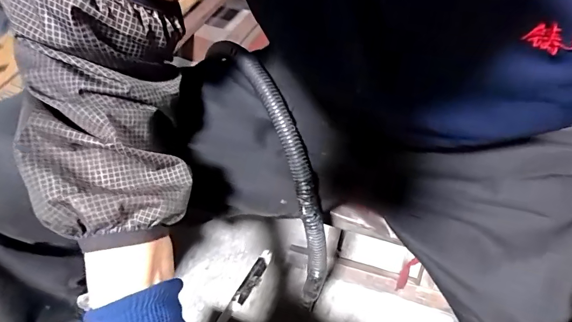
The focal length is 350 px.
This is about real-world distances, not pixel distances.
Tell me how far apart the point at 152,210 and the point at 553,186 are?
12.22 inches

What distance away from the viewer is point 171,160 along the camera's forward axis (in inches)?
10.33

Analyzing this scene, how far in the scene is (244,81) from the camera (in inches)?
14.49

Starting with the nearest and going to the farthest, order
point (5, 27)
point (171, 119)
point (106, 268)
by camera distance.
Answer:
point (106, 268)
point (171, 119)
point (5, 27)

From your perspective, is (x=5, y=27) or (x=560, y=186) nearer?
(x=560, y=186)

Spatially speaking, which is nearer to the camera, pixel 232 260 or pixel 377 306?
pixel 377 306

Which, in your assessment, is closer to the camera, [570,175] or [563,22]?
[563,22]

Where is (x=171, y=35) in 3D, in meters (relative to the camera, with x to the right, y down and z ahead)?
(-0.081, -0.089, 0.251)

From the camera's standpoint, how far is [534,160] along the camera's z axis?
0.301 meters

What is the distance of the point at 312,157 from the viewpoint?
1.209 feet

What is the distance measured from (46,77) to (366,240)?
1.934ft

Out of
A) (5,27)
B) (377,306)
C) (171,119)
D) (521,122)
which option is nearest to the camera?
(521,122)

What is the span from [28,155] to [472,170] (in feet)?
1.131

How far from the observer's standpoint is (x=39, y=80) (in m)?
0.232

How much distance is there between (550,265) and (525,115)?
12.2cm

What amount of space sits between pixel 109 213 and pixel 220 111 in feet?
0.499

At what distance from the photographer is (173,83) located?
0.286 m

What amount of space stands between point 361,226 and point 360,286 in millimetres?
227

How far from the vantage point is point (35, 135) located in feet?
0.742

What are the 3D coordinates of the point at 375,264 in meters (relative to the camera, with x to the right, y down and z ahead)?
(0.168, 0.195, 0.668)

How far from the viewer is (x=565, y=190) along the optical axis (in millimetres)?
281

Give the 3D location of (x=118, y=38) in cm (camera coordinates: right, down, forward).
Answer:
(-11.1, -8.1, 23.5)

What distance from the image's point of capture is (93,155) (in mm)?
239
